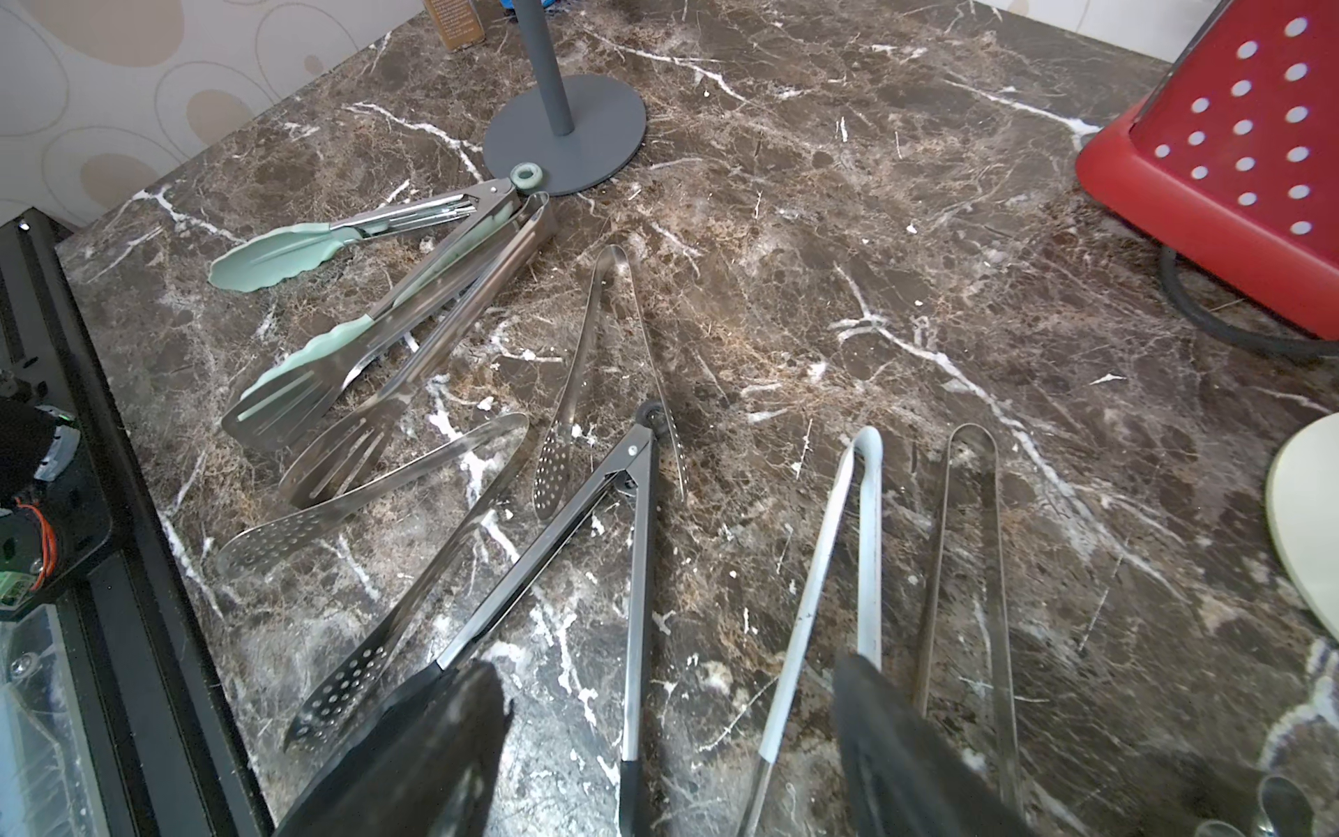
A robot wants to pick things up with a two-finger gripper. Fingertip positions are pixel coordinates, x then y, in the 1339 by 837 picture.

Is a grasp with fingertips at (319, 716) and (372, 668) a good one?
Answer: No

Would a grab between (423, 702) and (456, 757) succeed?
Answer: No

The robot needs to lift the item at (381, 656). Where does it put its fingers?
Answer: [[401, 576], [432, 611]]

